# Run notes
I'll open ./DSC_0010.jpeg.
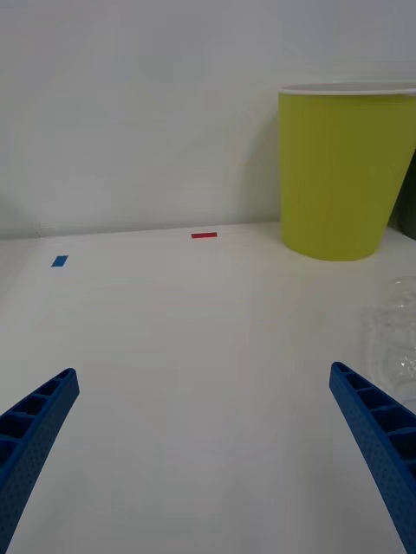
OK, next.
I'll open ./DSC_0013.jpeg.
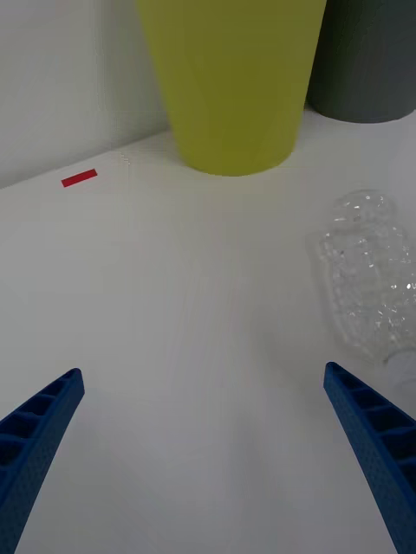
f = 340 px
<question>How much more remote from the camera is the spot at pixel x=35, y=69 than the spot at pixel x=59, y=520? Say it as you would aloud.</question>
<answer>Seven inches.</answer>
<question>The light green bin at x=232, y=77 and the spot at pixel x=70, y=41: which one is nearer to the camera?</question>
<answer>The light green bin at x=232, y=77.</answer>
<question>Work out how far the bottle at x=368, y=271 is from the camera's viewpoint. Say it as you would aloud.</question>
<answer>Twelve inches.</answer>
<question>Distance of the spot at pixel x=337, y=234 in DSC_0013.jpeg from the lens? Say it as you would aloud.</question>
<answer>Thirteen inches.</answer>
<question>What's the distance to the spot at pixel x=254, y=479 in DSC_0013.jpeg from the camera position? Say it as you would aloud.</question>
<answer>Eight inches.</answer>
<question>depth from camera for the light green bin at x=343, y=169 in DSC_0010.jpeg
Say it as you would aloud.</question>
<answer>Seventeen inches.</answer>
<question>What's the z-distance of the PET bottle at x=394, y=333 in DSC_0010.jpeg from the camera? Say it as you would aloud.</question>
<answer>Fifteen inches.</answer>
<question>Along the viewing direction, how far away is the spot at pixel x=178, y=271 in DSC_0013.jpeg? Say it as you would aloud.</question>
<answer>Thirteen inches.</answer>
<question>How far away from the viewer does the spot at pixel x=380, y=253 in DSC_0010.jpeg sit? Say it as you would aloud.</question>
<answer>Twenty-one inches.</answer>
